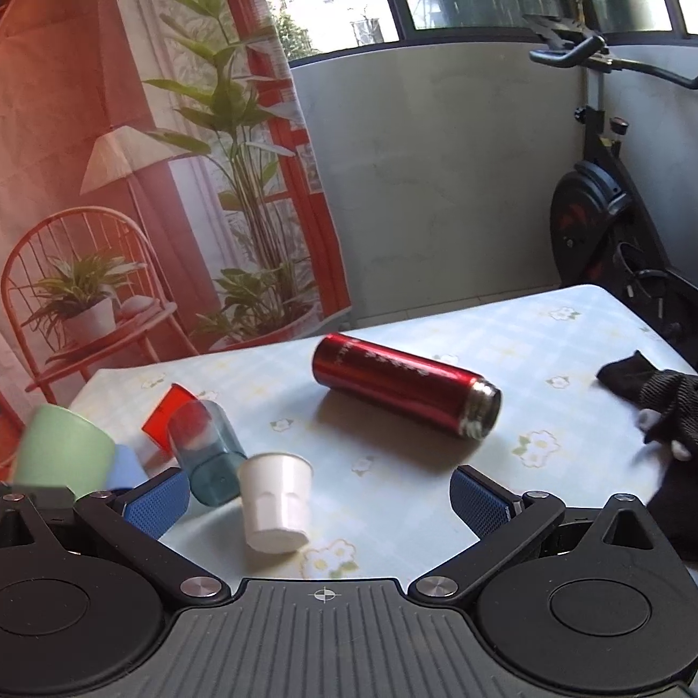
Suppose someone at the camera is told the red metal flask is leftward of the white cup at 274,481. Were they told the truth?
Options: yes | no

no

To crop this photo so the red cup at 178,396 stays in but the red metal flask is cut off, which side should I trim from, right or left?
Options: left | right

right

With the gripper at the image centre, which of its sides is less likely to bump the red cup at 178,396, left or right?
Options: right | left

right

